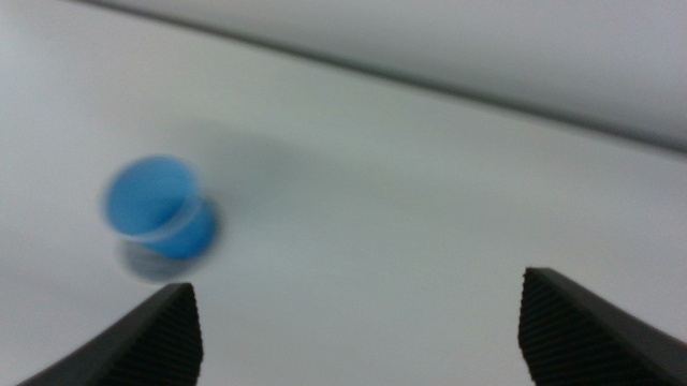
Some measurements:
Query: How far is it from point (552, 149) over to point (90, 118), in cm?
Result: 45.6 centimeters
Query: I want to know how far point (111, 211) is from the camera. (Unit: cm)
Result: 36.5 centimeters
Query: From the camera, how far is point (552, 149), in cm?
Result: 46.0 centimeters
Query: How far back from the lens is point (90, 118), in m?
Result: 0.495 meters
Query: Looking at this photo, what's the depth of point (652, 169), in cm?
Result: 44.5 centimeters
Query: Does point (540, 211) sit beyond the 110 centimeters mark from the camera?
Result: no
